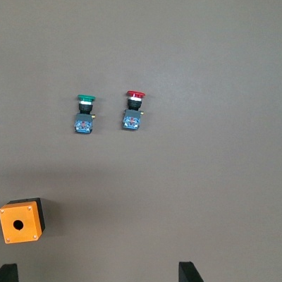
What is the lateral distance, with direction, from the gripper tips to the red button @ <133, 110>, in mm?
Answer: right: 50 millimetres
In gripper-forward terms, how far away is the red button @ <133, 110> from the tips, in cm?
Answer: around 42.2 centimetres
